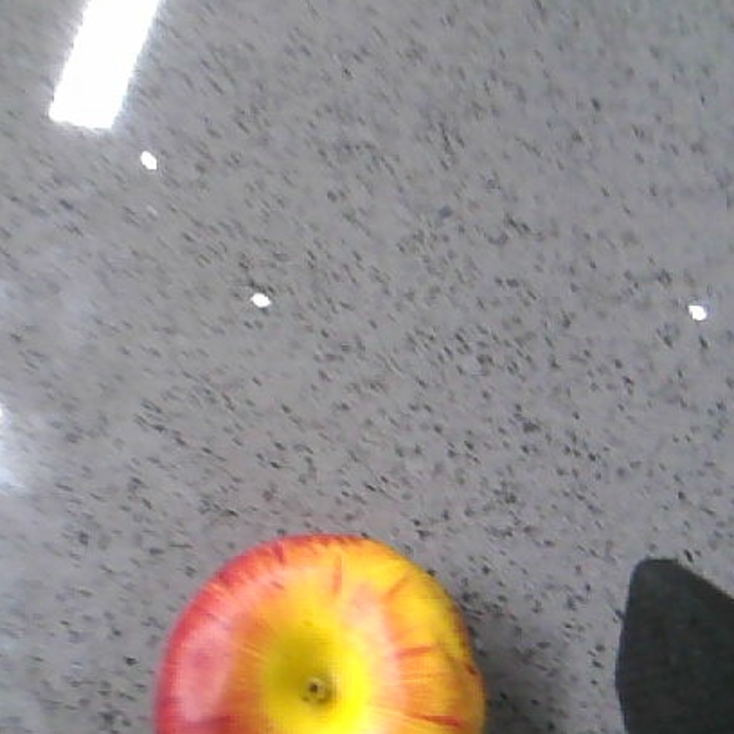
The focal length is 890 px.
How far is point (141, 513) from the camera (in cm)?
25.7
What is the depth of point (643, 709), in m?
0.10
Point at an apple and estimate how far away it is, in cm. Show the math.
Position in the image: (319, 700)
Opposite edges: (155, 696), (483, 696)
Size in the image = 483 - 155 = 328 px
Real size ≈ 6.7 cm
Depth = focal length * real size / size in the image = 890 * 6.7 / 328 = 18.2 cm
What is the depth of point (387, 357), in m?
0.28
